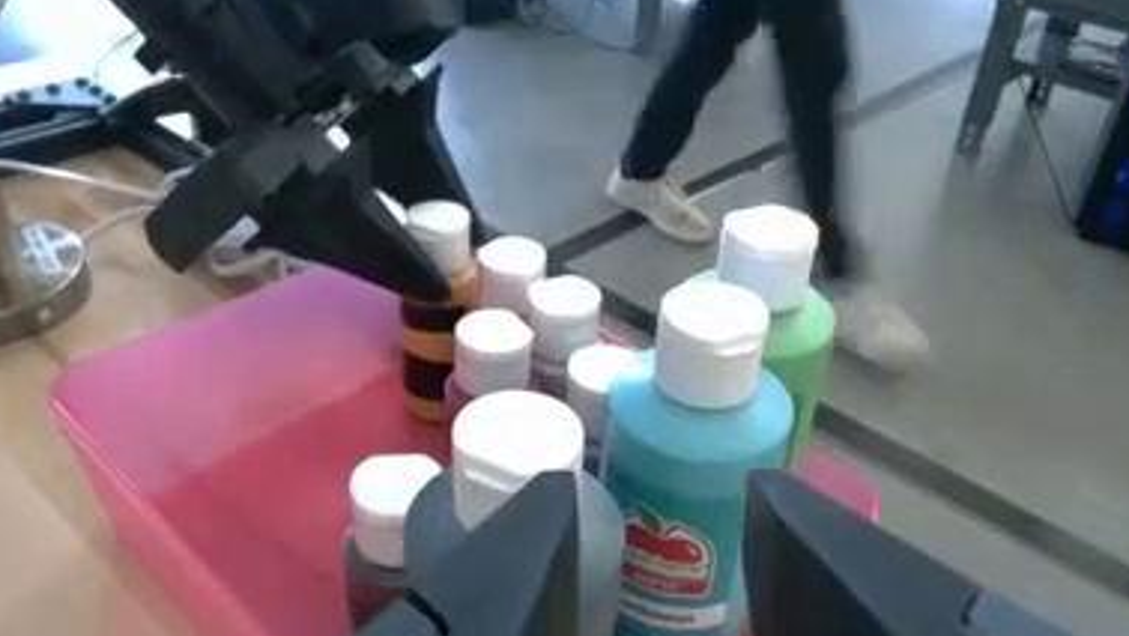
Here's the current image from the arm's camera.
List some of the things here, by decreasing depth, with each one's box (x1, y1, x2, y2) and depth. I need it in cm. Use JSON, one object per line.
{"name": "small paint bottle", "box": [529, 275, 603, 397], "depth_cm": 35.5}
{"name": "small paint bottle", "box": [445, 308, 535, 418], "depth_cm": 33.3}
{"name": "small paint bottle", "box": [564, 343, 639, 475], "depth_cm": 32.5}
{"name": "small paint bottle", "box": [343, 454, 442, 630], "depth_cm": 27.2}
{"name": "green paint bottle", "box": [714, 203, 836, 466], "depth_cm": 27.1}

